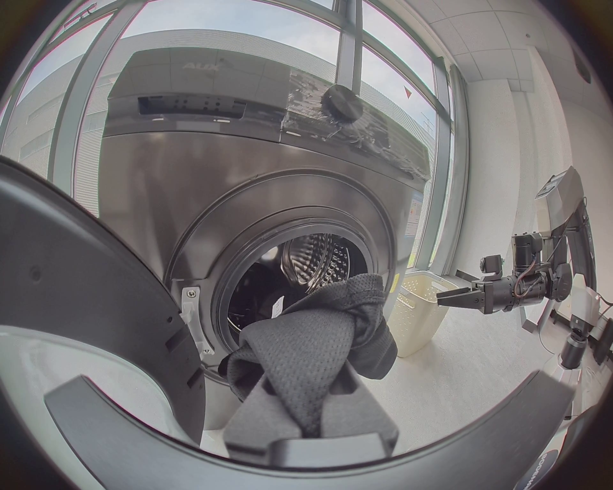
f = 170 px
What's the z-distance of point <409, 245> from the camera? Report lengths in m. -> roughly 0.373 m
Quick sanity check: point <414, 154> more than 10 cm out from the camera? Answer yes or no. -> yes
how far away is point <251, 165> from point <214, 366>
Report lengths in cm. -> roughly 32.9 cm
